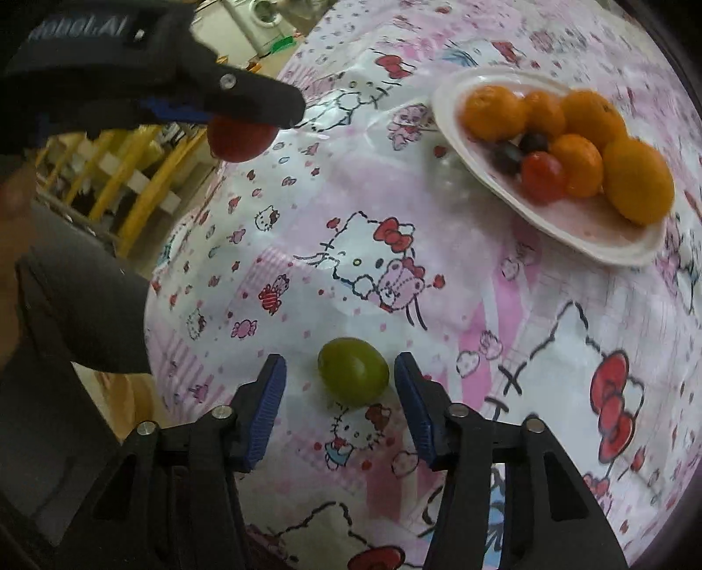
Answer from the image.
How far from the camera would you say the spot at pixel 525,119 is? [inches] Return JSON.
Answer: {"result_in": 4.7}
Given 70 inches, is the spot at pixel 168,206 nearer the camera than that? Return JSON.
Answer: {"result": true}
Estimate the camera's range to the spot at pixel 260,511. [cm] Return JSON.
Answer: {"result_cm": 10.2}
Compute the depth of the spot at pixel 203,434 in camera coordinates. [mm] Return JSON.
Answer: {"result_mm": 63}
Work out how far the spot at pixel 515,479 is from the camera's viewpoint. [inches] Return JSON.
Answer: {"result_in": 2.0}
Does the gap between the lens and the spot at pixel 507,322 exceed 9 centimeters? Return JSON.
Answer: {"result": true}
